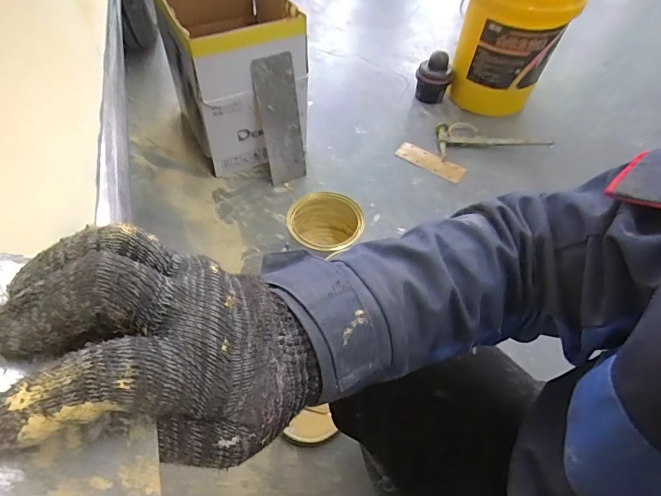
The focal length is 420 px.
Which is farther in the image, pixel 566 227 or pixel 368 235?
pixel 368 235

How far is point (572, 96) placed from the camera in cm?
137.1

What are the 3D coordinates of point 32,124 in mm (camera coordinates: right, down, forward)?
(-332, -137, 458)

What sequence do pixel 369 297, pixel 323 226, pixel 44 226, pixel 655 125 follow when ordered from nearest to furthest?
pixel 369 297, pixel 44 226, pixel 323 226, pixel 655 125

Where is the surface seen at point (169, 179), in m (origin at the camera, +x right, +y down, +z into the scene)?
(-0.438, -0.184, 1.127)

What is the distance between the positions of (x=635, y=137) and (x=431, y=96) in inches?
23.83

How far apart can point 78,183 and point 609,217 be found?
54.8cm

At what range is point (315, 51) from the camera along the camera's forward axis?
1.524 metres

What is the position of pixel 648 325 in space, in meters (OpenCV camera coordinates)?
(0.150, 0.037, 0.203)

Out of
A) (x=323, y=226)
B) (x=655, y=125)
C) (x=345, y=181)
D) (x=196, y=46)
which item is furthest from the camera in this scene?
(x=655, y=125)

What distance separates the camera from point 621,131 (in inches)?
50.20

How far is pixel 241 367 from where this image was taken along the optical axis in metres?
0.179

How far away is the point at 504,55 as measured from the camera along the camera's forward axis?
1.184 m

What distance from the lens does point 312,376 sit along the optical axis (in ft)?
0.716

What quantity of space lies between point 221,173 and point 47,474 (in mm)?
1039

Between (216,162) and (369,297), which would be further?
(216,162)

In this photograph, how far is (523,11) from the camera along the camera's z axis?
43.03 inches

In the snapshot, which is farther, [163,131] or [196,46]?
[163,131]

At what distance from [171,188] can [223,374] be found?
1.031 meters

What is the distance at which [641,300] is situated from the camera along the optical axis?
238mm

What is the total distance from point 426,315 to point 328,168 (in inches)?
36.28

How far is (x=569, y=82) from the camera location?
1354mm

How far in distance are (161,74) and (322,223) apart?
850mm
